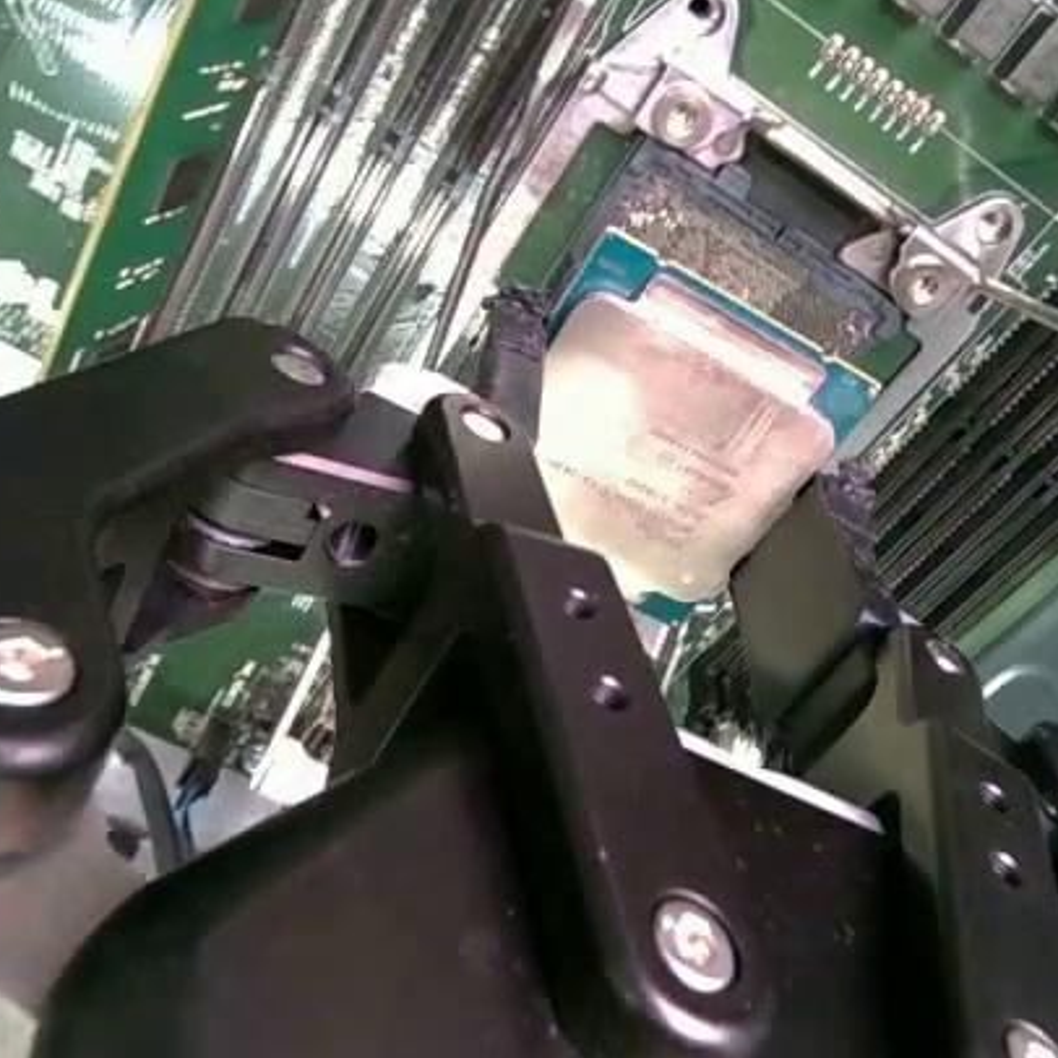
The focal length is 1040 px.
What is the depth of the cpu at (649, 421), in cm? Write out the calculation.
Actual span: about 4.2 cm
Opposite edges: (545, 352), (782, 509)
Span in the image = sqrt((782 - 545)^2 + (509 - 352)^2) = 284 px
Distance = focal length * actual span / span in the image = 1040 * 4.2 / 284 = 15.4 cm
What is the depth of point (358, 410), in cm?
11.1
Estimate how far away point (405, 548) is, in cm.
10.6
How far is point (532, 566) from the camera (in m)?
0.09
